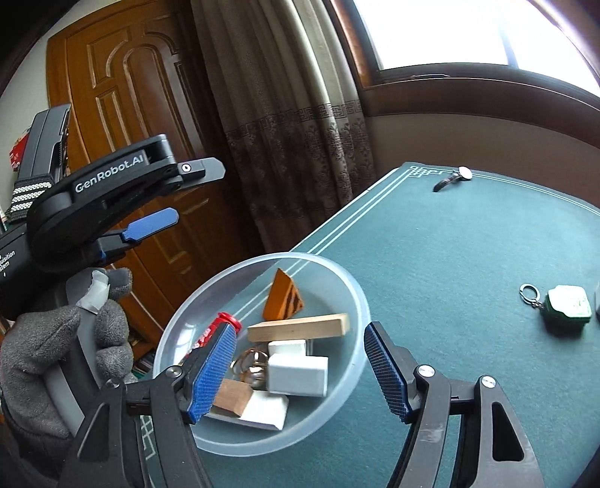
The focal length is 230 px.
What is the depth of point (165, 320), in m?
1.044
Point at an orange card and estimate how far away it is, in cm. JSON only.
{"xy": [283, 297], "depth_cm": 22.5}
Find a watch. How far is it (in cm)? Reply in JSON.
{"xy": [456, 176], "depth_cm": 34.6}
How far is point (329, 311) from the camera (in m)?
0.229
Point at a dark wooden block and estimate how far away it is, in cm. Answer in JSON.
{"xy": [233, 398], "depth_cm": 14.9}
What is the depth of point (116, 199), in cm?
7.8
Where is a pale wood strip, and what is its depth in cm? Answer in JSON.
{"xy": [300, 327], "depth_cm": 18.3}
